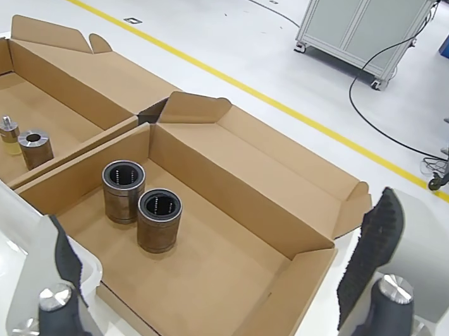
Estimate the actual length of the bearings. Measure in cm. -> 8.6
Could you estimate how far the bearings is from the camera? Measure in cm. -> 36.6
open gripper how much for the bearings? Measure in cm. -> 4.6
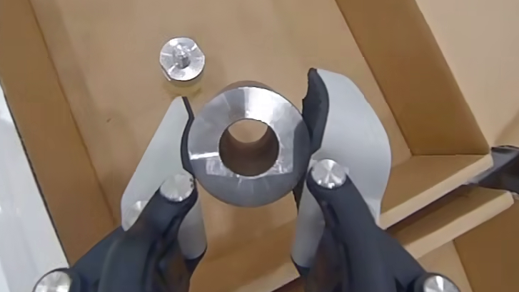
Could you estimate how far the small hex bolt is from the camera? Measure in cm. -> 18.9
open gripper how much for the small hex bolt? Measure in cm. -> 2.4
